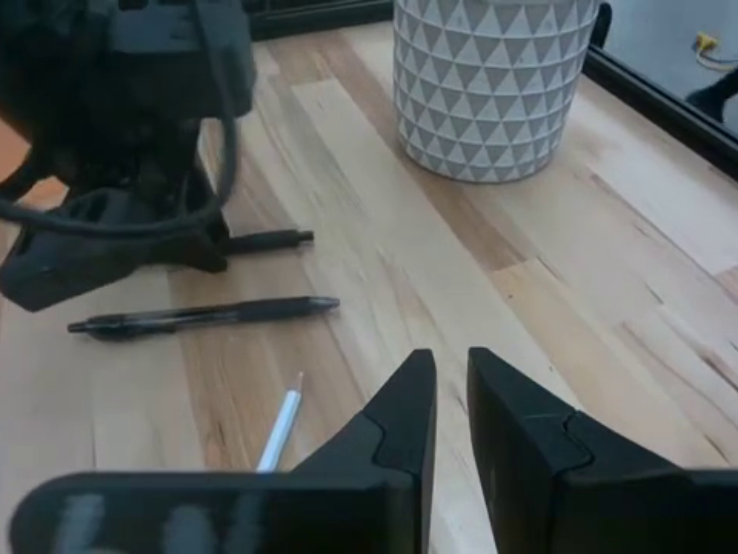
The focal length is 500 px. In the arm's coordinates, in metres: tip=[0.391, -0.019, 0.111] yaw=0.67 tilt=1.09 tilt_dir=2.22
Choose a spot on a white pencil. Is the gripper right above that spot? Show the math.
White pencil: at (294, 397)
Going straight down, the gripper lands at: (412, 534)
Offset right in the image: about -0.057 m
Offset up in the image: about 0.059 m
Image right, in the arm's axes = (cos(yaw), sin(yaw)) = (cos(0.67), sin(0.67)) = (0.784, 0.621)
Image up, in the arm's axes = (-sin(yaw), cos(yaw)) = (-0.621, 0.784)
Move = offset right * image right + offset up * image up = -0.057 * (0.784, 0.621) + 0.059 * (-0.621, 0.784) = (-0.081, 0.011) m
Goal = tip + move = (0.391, -0.019) + (-0.081, 0.011) = (0.310, -0.008) m
Length of the move = sqrt((-0.081)^2 + 0.011^2) = 0.082 m
Lined up (within 0.02 m)? 0.082 >= 0.02, so no
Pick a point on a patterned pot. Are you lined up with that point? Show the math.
Patterned pot: at (488, 56)
Going straight down, the gripper lands at: (412, 534)
Offset right in the image: about 0.040 m
Offset up in the image: about 0.234 m
Image right, in the arm's axes = (cos(yaw), sin(yaw)) = (cos(0.67), sin(0.67)) = (0.784, 0.621)
Image up, in the arm's axes = (-sin(yaw), cos(yaw)) = (-0.621, 0.784)
Move = offset right * image right + offset up * image up = 0.040 * (0.784, 0.621) + 0.234 * (-0.621, 0.784) = (-0.114, 0.208) m
Goal = tip + move = (0.391, -0.019) + (-0.114, 0.208) = (0.277, 0.189) m
Length of the move = sqrt((-0.114)^2 + 0.208^2) = 0.237 m
Lined up (within 0.02 m)? 0.237 >= 0.02, so no
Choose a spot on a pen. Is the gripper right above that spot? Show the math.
Pen: at (119, 325)
Going straight down, the gripper lands at: (412, 534)
Offset right in the image: about -0.154 m
Offset up in the image: about 0.097 m
Image right, in the arm's axes = (cos(yaw), sin(yaw)) = (cos(0.67), sin(0.67)) = (0.784, 0.621)
Image up, in the arm's axes = (-sin(yaw), cos(yaw)) = (-0.621, 0.784)
Move = offset right * image right + offset up * image up = -0.154 * (0.784, 0.621) + 0.097 * (-0.621, 0.784) = (-0.181, -0.020) m
Goal = tip + move = (0.391, -0.019) + (-0.181, -0.020) = (0.210, -0.039) m
Length of the move = sqrt((-0.181)^2 + (-0.020)^2) = 0.182 m
Lined up (within 0.02 m)? 0.182 >= 0.02, so no
